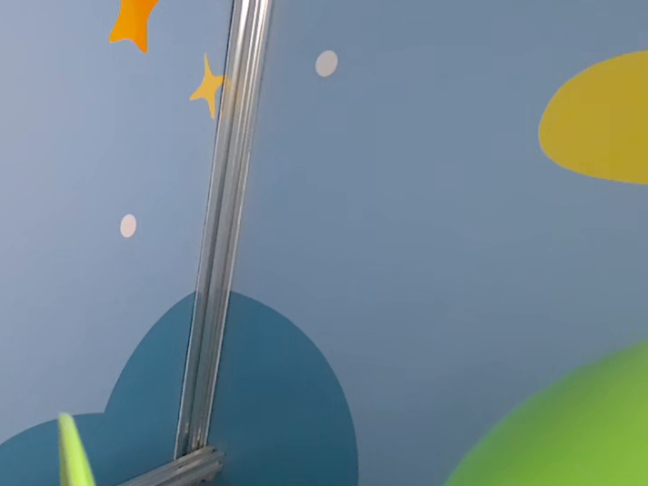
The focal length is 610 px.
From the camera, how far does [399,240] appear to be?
0.757m

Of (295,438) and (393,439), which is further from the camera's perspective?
(295,438)

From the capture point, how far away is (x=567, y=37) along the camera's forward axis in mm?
697

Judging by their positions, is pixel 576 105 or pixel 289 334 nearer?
pixel 576 105

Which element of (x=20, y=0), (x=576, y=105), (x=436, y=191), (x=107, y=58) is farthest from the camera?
(x=436, y=191)

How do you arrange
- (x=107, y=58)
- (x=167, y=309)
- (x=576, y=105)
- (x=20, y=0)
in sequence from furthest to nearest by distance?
(x=167, y=309) > (x=576, y=105) > (x=107, y=58) > (x=20, y=0)

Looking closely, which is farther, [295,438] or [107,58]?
[295,438]

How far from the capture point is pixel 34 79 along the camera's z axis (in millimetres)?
564

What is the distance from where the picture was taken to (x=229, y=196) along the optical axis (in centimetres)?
83.0

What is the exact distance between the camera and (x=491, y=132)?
0.721 meters

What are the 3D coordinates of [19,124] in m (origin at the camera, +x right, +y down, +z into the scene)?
(-0.277, -0.106, 0.554)

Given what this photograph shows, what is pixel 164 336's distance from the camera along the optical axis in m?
0.803

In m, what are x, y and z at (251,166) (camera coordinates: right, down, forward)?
(-0.097, -0.086, 0.836)

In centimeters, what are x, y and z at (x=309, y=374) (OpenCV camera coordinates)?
(-1.7, 15.8, 80.8)

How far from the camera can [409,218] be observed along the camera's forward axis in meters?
0.753

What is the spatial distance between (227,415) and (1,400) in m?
0.362

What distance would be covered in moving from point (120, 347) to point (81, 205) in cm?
18.4

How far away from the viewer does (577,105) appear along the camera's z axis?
0.692m

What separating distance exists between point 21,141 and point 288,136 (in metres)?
0.344

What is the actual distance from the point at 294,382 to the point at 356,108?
0.308 metres

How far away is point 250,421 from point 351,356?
17.5 centimetres

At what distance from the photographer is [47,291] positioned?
0.611m

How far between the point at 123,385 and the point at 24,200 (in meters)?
0.277
